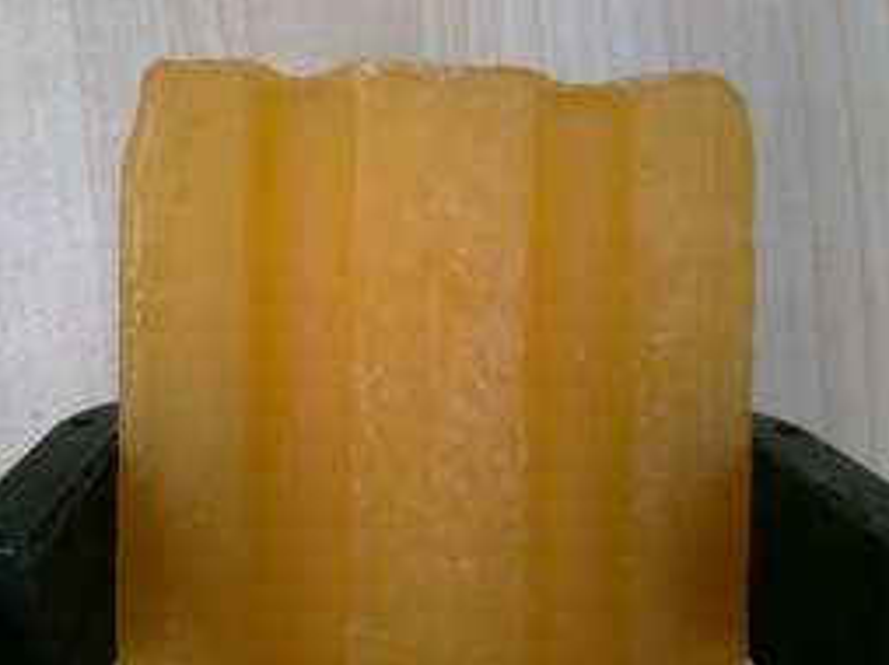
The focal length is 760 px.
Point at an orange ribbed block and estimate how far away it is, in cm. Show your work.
Position in the image: (435, 257)
Endpoints: (124, 435), (747, 435)
Size in the image = 747 − 124 = 623 px
Actual size ≈ 6.4 cm
Distance from the camera = focal length × actual size / size in the image = 760 × 6.4 / 623 = 7.8 cm
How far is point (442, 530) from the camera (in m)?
0.075
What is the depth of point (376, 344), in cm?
7.5
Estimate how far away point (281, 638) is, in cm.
7.8
